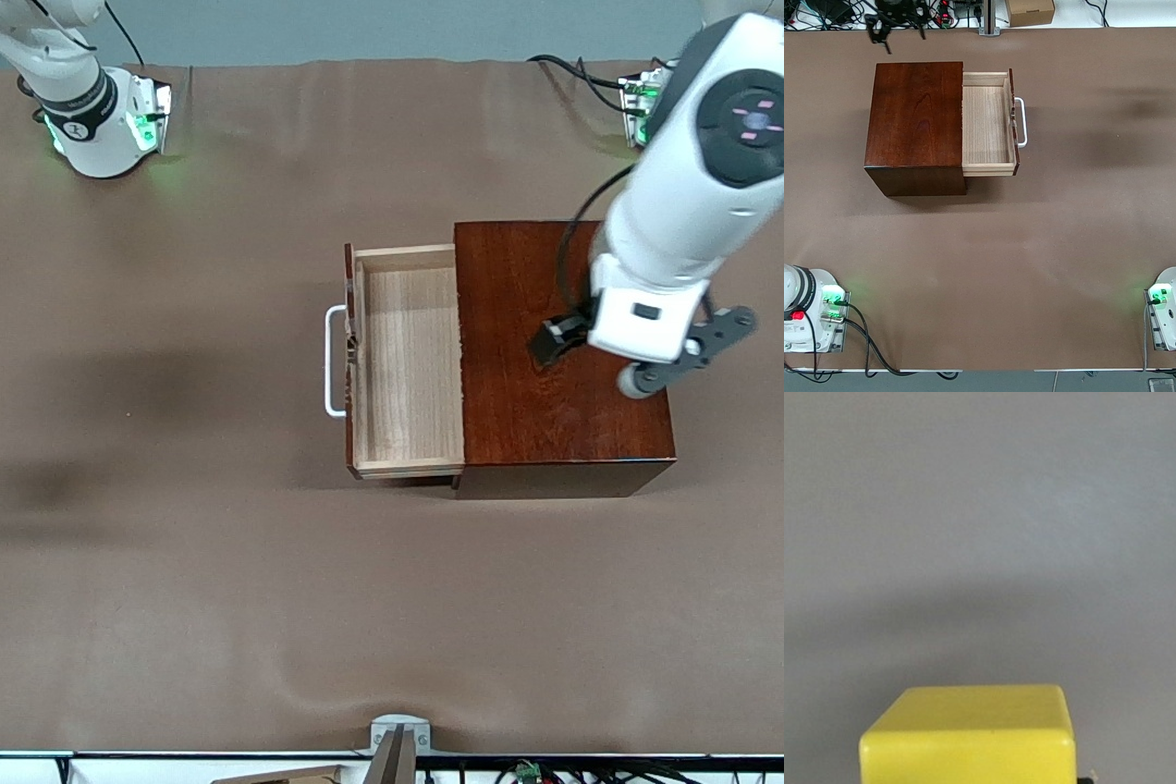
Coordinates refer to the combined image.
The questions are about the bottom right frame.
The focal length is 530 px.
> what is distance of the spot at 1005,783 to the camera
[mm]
About 118 mm
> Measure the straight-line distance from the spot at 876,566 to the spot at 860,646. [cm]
About 6.0 cm
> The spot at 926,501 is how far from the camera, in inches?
About 15.1 in
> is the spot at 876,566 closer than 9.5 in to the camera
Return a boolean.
False
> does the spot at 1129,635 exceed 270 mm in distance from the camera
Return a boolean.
True
